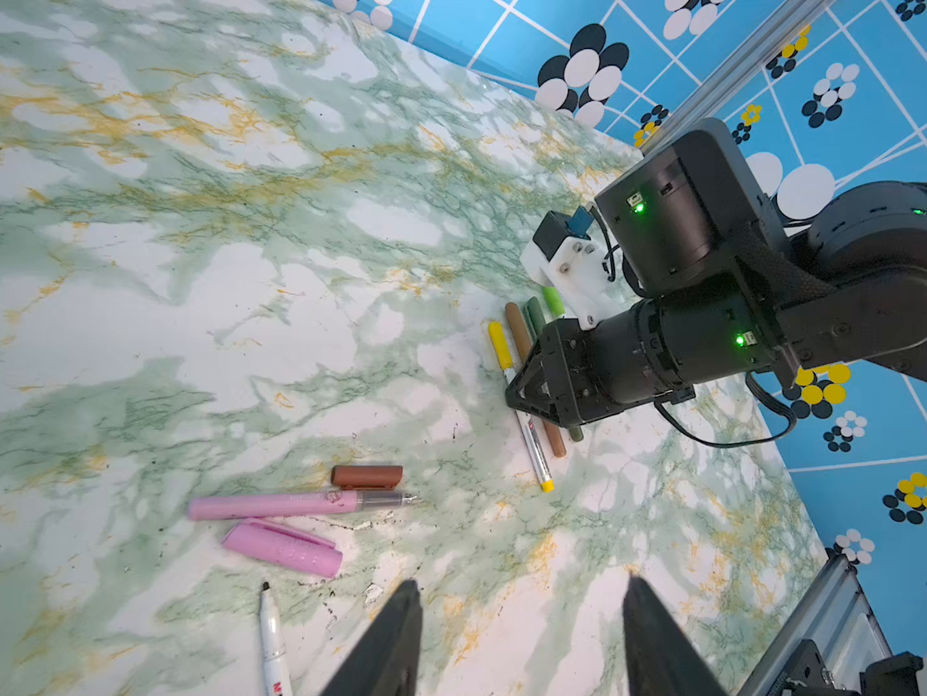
### Suppose the picture is rotated 270 degrees clockwise. Is the uncapped white pen @ 273,661 then in the bottom or top half?
Bottom.

### If the gripper visits the pink pen @ 273,505 and then comes home, is the outward part of the trip rightward as seen from the wrist camera?
No.

### I want a half-size crop that excludes the pink cap @ 284,547. Which half do I discard, right or left?
Left.

### Which direction, right or left, would a camera pan that heads away from the pink cap @ 284,547?
Right.

